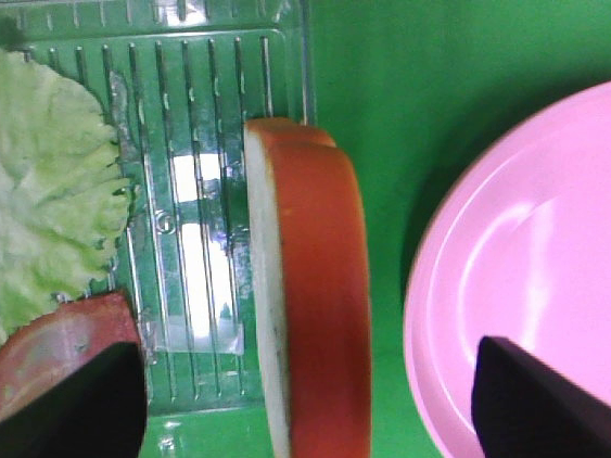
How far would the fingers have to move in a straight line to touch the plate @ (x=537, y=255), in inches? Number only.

6.5

